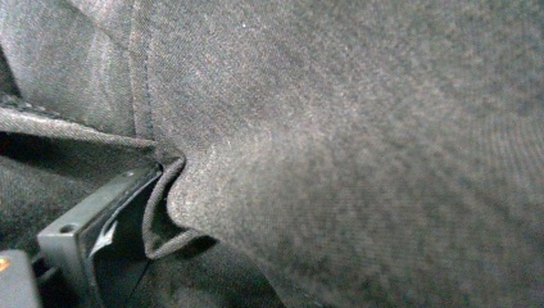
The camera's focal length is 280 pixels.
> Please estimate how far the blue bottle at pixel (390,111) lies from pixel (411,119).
I don't see any blue bottle in this image.
> How far are pixel (196,216) and the dark fabric at pixel (334,146) from each other?
I'd say 5.0cm.
> Quick one: depth of pixel (308,266)?
It's roughly 8.1cm from the lens.
> Roughly how far is pixel (403,84) from pixel (75,39) in the actual scene?
My estimate is 16.3cm.
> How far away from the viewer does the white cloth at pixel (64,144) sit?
I can't see the white cloth here.
